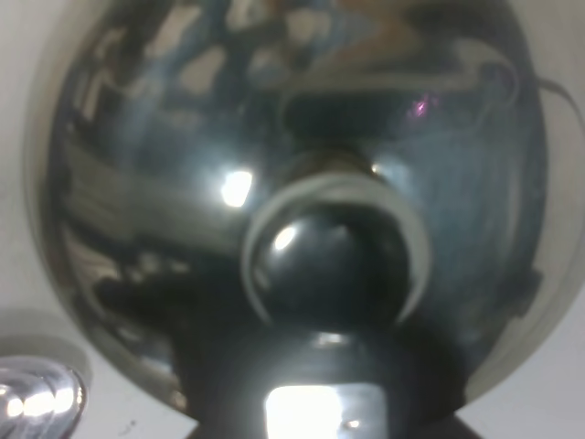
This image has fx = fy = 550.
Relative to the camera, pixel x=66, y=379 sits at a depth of 241 millimeters.
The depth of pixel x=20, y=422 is 235 millimeters.
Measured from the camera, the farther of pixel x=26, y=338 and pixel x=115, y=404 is pixel x=115, y=404.
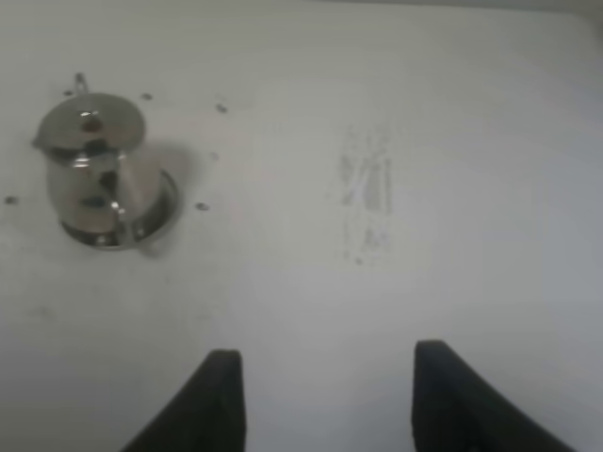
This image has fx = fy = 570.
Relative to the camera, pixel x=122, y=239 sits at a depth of 445 millimeters.
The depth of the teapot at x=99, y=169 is 389 millimeters.
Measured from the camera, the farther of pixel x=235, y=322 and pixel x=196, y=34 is pixel x=196, y=34.
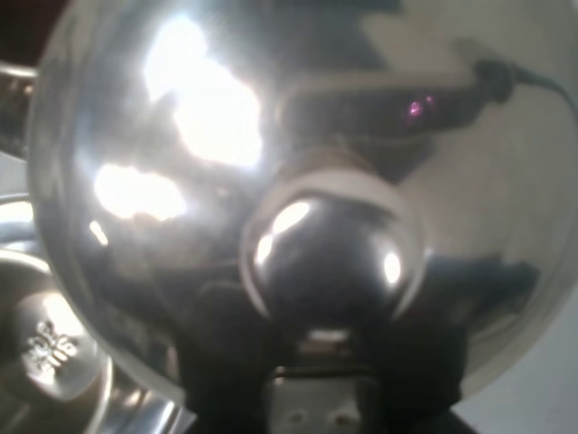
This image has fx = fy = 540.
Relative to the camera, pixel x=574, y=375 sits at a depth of 177 millimeters.
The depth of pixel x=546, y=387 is 176 millimeters.
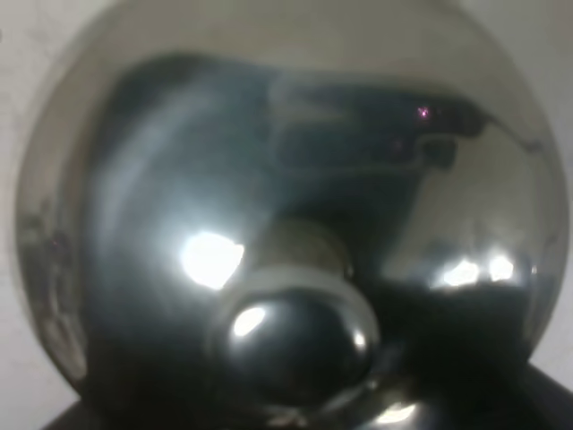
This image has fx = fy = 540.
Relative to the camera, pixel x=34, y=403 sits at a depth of 180 millimeters.
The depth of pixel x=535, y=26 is 149 millimeters.
